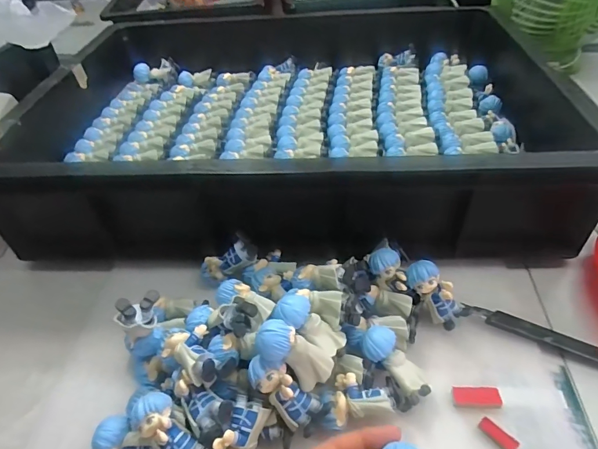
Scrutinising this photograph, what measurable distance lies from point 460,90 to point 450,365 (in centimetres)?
38.9

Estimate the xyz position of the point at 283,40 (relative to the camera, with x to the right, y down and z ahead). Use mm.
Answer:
(-25, -297, 663)

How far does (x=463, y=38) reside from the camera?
23.82 inches

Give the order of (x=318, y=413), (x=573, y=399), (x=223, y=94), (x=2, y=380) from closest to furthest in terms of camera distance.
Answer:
(x=318, y=413) → (x=573, y=399) → (x=2, y=380) → (x=223, y=94)

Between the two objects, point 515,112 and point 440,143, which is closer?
point 440,143

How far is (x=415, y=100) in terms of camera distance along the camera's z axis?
53.3cm

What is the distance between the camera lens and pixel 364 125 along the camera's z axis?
0.499 m

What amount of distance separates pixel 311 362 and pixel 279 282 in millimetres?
100

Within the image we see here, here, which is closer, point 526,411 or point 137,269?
point 526,411

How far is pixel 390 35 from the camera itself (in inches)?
26.41

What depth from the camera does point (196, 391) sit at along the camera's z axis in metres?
0.287

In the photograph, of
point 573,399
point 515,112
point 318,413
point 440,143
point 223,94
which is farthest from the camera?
point 223,94

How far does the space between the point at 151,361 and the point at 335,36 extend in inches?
22.55

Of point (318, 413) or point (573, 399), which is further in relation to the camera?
point (573, 399)

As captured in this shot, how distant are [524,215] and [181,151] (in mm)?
376

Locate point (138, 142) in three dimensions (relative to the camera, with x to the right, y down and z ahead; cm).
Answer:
(-20.0, -10.2, 50.8)

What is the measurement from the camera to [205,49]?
686mm

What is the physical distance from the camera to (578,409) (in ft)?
1.004

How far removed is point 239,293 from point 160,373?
0.088 meters

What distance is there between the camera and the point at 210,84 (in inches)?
25.11

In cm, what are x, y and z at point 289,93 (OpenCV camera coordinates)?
(-1.4, -18.6, 58.1)

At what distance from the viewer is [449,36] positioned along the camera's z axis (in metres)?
0.627

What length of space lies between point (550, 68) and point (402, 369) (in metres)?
0.353
